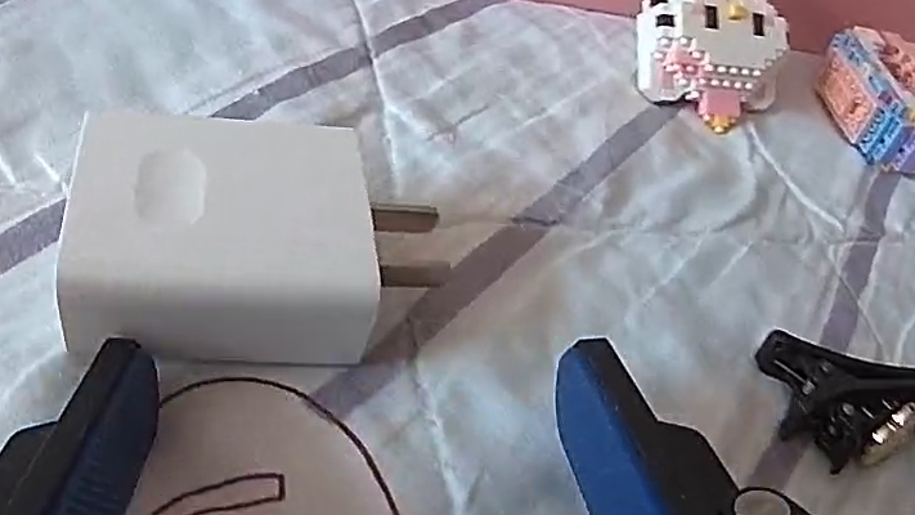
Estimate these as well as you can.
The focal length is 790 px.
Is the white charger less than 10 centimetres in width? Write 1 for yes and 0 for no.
1
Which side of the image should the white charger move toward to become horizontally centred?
right
